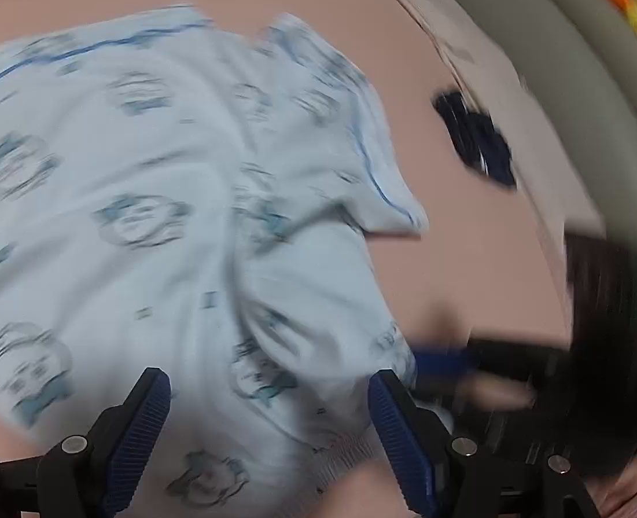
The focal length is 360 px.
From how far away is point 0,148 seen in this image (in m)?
0.139

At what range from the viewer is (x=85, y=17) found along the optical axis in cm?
20.4

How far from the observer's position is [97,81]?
19.2cm

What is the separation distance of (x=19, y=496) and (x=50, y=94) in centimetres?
23.4

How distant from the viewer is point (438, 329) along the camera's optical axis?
1.069 ft

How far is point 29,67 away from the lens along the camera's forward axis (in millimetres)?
161

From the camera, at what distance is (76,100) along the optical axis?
179 millimetres

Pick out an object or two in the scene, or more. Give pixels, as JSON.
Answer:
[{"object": "light blue garment", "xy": [134, 208]}]

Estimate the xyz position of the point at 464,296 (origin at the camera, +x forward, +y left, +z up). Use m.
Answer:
(0.371, -0.163, -0.039)

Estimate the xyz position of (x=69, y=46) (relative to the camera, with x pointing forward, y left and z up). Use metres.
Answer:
(0.186, 0.181, 0.168)

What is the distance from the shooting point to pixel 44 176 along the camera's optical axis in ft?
0.503

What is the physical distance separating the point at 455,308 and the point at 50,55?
43.1 centimetres

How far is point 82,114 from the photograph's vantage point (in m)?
0.178
